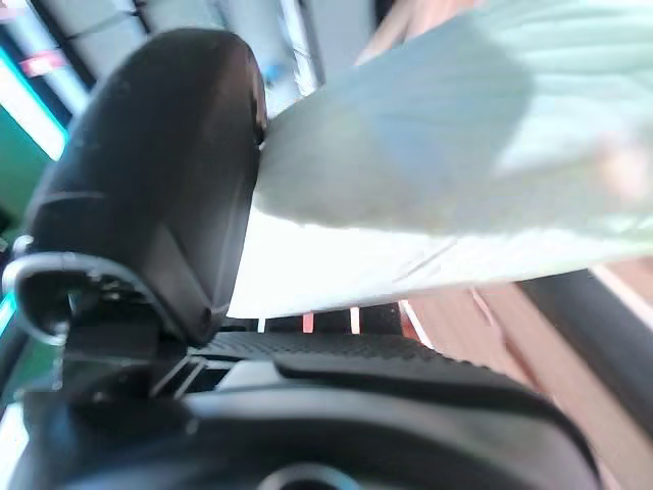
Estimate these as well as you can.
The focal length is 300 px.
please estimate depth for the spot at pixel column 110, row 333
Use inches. 1.9 inches, roughly.
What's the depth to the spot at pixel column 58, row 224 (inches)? About 1.8 inches.
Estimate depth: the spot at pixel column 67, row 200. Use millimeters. About 47 millimeters.
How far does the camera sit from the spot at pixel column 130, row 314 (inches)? Depth: 2.0 inches.
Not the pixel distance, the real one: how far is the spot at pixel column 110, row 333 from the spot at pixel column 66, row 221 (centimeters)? Straight line: 1.9 centimeters.
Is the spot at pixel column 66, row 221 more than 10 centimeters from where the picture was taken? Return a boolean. false
